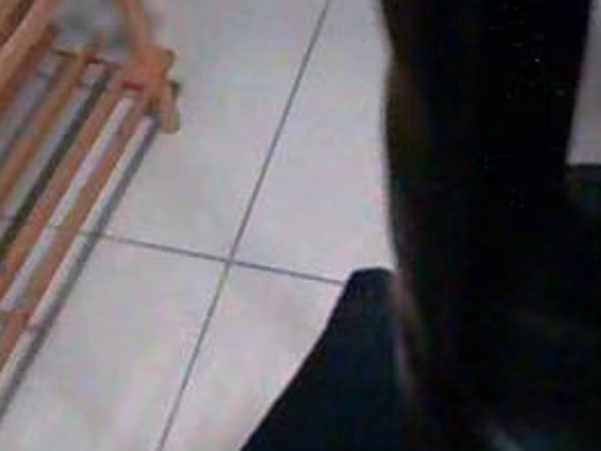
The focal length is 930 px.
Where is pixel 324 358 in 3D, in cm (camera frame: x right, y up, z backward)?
(0.2, -1.0, -7.2)

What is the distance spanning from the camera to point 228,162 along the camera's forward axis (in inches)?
35.72

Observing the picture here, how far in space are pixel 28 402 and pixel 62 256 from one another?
0.13 meters

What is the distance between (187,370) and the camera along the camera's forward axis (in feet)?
2.63

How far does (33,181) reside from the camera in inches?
35.51

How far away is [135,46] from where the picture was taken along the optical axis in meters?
0.84

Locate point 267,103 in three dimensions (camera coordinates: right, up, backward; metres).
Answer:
(-0.028, 0.119, -0.939)

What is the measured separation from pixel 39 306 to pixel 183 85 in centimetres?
26.2

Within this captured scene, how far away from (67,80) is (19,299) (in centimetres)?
20.0

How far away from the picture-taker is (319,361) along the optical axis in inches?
2.82

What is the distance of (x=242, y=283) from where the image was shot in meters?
0.84

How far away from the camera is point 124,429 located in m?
0.78

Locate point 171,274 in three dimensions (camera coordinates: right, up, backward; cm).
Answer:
(-10.8, -4.4, -84.9)

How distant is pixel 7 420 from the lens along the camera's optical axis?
31.18 inches

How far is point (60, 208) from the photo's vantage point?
88.5cm
